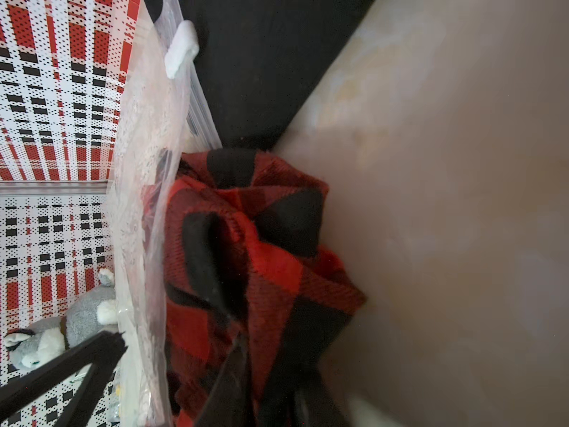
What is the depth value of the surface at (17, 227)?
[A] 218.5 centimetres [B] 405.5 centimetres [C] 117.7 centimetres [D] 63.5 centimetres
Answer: [D]
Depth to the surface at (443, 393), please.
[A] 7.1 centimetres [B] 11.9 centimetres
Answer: [A]
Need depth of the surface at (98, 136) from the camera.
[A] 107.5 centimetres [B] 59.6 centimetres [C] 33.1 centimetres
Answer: [B]
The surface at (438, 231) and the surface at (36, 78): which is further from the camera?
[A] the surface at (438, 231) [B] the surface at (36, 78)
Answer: [B]
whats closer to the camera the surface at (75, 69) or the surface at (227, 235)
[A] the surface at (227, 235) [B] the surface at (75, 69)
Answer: [A]
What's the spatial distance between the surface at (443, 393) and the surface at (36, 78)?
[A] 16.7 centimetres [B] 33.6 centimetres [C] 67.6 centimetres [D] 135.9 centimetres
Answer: [C]
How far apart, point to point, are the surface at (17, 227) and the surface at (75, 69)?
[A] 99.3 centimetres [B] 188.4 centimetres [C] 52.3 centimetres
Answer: [C]
